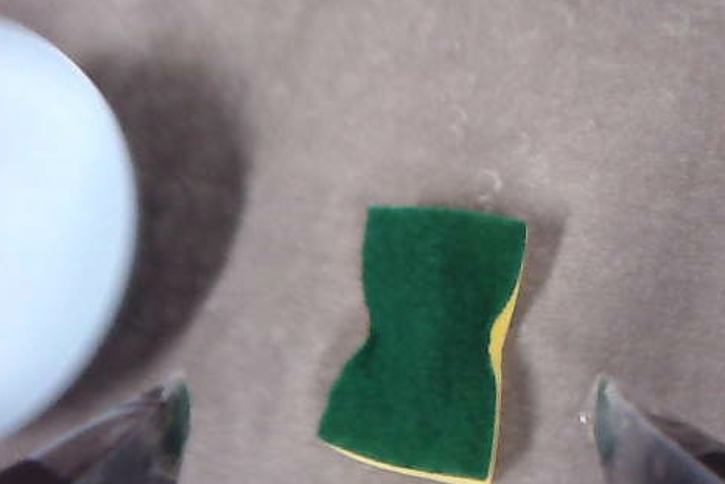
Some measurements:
Work out how far left or right the sponge is from the claw. Tell me briefly.
=> Probably 0.9cm right.
Please estimate how far the sponge lies ahead of the gripper tips along its pointing axis. Tell me briefly.
=> 10.6cm ahead.
